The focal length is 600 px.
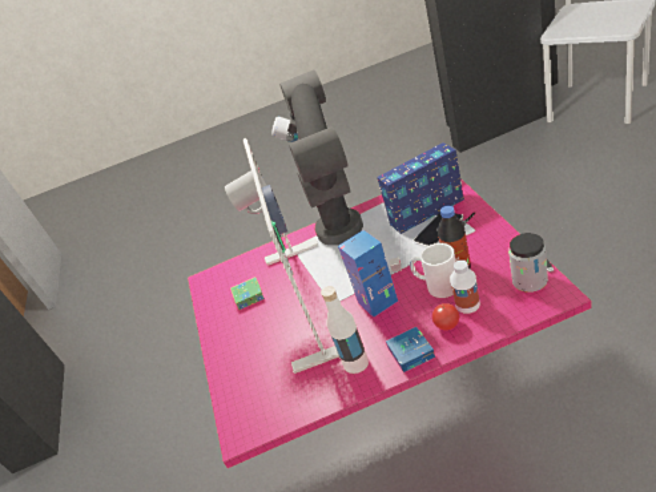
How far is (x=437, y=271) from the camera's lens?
140.1 centimetres

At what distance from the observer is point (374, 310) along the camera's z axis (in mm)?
1454

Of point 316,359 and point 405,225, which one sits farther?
point 405,225

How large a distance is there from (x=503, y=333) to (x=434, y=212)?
0.48 m

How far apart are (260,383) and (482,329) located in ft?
1.72

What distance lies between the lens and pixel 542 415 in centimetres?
197.9

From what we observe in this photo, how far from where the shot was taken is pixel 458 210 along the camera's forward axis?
1.69 metres

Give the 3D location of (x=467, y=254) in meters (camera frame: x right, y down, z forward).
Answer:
(0.339, 0.021, 1.474)

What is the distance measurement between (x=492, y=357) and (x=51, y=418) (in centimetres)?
183.6

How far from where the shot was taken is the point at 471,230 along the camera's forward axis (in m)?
1.61

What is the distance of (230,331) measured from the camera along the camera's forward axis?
1.57 m

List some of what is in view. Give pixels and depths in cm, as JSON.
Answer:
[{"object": "bottle", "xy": [465, 287], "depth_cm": 134.2}, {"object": "box", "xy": [421, 188], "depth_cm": 163.2}, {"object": "mug", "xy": [437, 273], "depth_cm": 140.3}]

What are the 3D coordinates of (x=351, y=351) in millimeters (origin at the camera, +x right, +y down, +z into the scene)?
(52, 230, 1302)

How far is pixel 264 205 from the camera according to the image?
125.5cm

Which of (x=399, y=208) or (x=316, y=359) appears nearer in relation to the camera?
(x=316, y=359)

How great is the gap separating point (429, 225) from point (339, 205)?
25.0cm

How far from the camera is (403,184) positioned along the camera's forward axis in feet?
5.25
